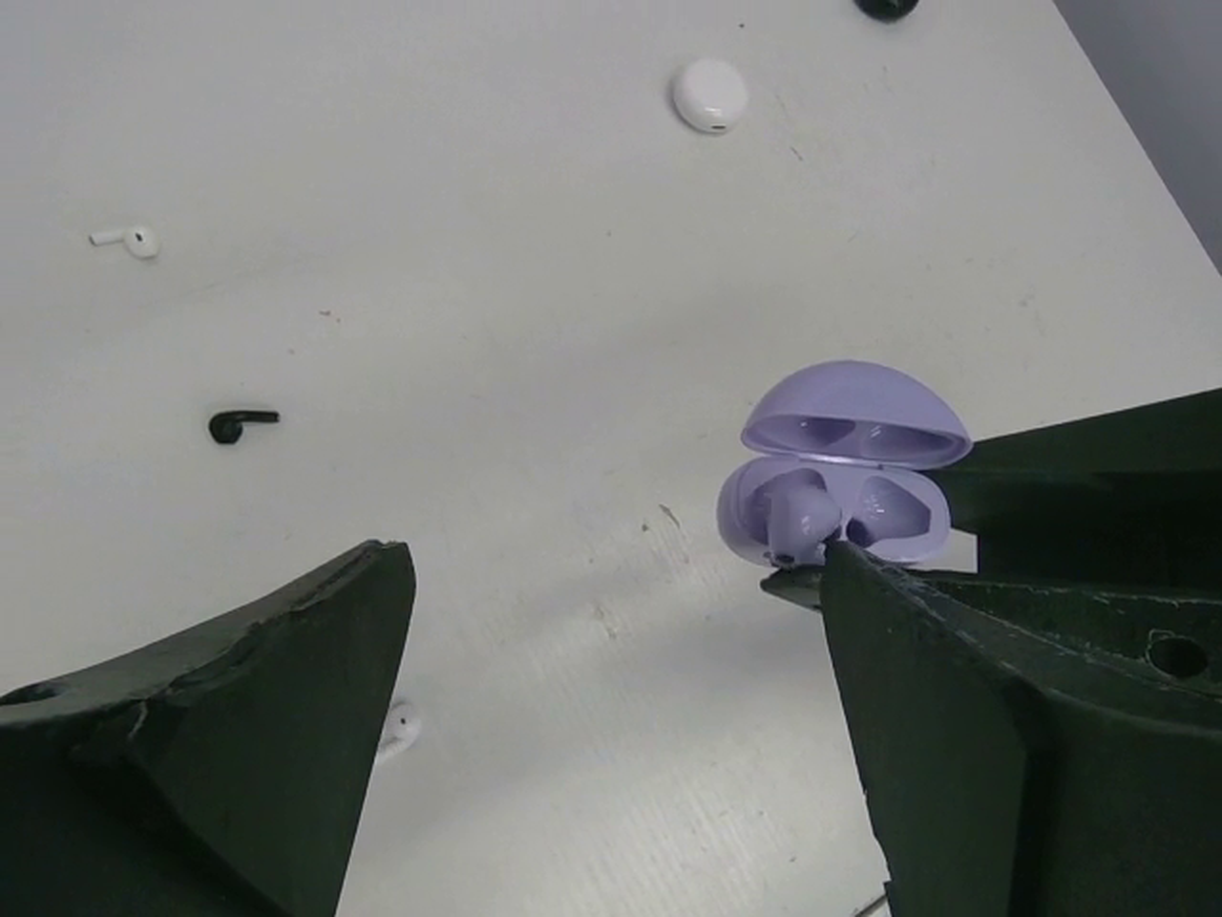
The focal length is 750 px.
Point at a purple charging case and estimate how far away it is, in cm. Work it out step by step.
Location: (846, 430)
Endpoints: (746, 445), (944, 496)
Apparent span = sqrt((944 - 746)**2 + (496 - 445)**2) = 204 px
True span ~ 4.5 cm
Distance = focal length * true span / apparent span = 750 * 4.5 / 204 = 16.5 cm
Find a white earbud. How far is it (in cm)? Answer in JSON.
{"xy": [138, 239], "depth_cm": 38.3}
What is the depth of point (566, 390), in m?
0.422
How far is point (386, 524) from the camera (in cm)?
38.4
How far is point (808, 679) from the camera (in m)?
0.415
